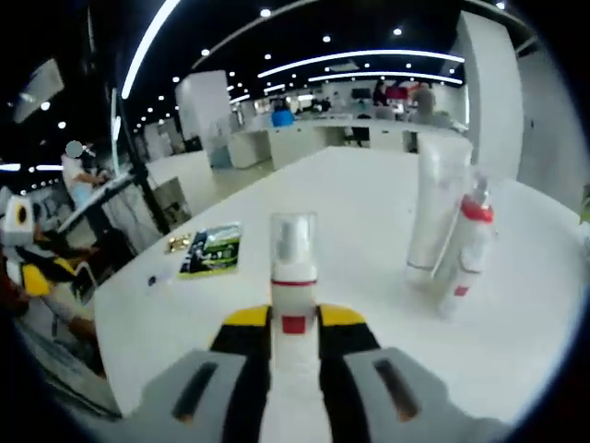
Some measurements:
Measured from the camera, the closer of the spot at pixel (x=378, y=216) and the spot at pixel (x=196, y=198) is the spot at pixel (x=378, y=216).
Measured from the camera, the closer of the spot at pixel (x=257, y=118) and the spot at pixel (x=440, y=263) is the spot at pixel (x=440, y=263).
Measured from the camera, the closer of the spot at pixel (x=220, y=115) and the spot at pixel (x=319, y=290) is the spot at pixel (x=319, y=290).
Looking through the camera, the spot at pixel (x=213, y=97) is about 3.5 m away.
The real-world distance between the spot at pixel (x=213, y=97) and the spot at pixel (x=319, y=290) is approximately 4.8 m.
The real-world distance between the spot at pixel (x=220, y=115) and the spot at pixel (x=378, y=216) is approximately 4.6 m.
